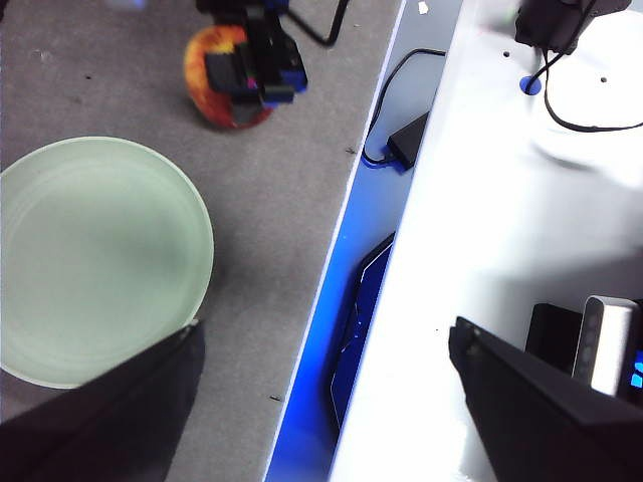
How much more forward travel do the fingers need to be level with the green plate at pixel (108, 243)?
240 millimetres

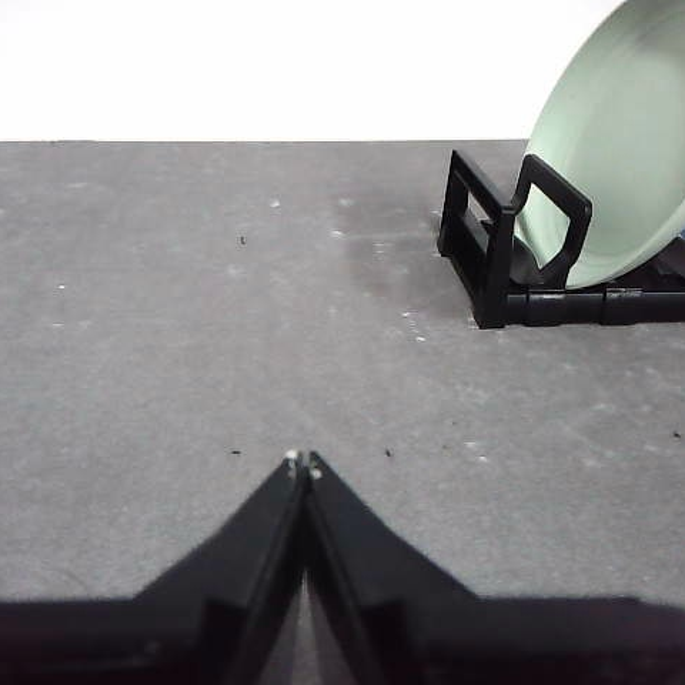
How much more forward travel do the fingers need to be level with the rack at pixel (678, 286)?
283 millimetres

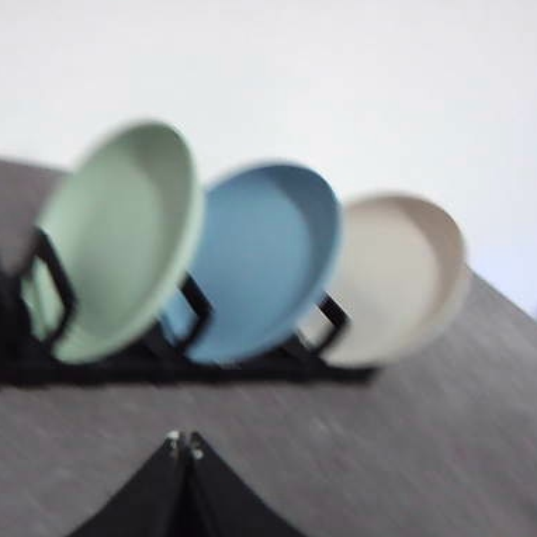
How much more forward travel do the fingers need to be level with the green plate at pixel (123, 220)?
403 millimetres

